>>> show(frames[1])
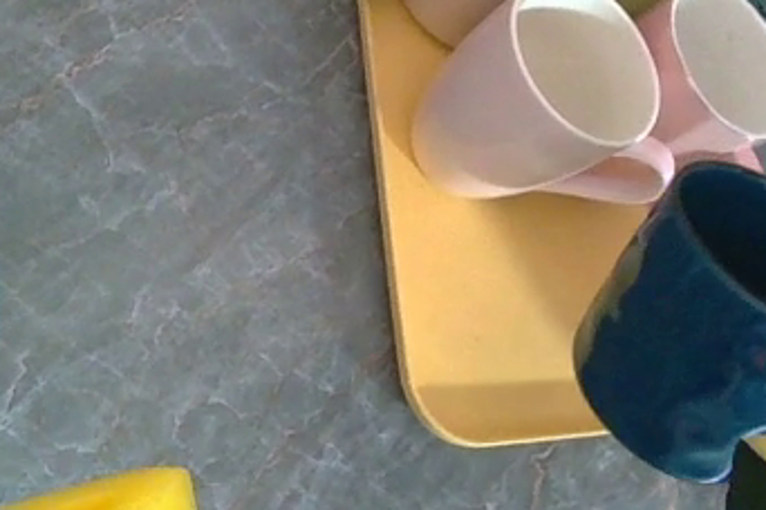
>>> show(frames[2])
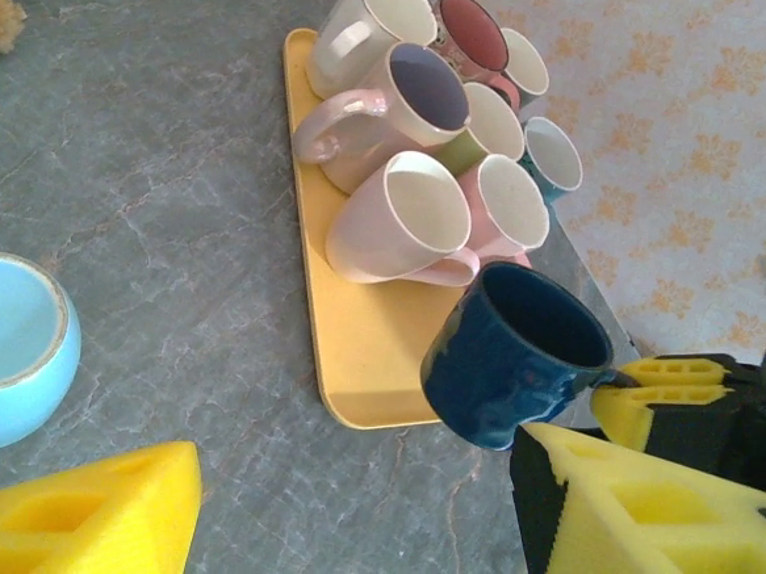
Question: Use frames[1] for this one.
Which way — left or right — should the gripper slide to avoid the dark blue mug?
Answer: Left

